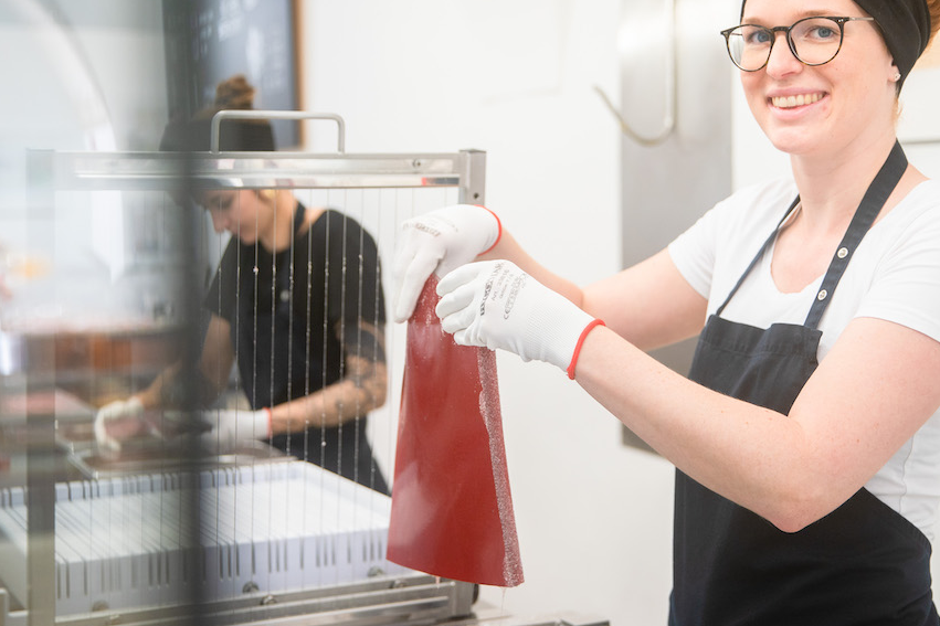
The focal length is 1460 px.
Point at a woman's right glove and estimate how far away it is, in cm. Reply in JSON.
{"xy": [440, 247], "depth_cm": 137.0}
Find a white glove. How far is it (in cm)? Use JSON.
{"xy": [511, 314], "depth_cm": 124.8}
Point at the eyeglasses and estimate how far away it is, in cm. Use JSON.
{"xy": [798, 34], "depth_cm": 136.8}
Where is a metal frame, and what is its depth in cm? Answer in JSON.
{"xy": [249, 611], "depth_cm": 141.3}
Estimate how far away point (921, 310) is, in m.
1.237
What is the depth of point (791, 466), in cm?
119.3
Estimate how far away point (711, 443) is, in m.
1.195
